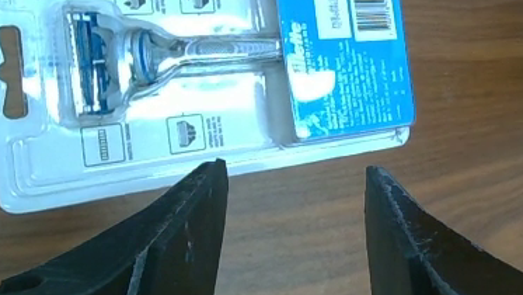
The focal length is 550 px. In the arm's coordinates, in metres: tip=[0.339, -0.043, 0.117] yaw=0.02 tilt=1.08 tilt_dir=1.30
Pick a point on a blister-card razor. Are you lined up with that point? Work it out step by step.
Blister-card razor: at (197, 76)
Where the gripper would land, going straight down: (188, 177)
Error right in the image ≈ 0.000 m
Error up in the image ≈ 0.044 m
Image right, in the arm's axes = (cos(yaw), sin(yaw)) = (cos(0.02), sin(0.02)) = (1.000, 0.020)
Image up, in the arm's axes = (-sin(yaw), cos(yaw)) = (-0.020, 1.000)
Move = error right · image right + error up · image up = 0.000 · (1.000, 0.020) + 0.044 · (-0.020, 1.000) = (-0.001, 0.044) m
New position = tip + move = (0.339, -0.043) + (-0.001, 0.044) = (0.338, 0.001) m
Distance to move = √((-0.001)² + 0.044²) = 0.044 m
Lined up (within 0.02 m)? 0.044 ≥ 0.02, so no
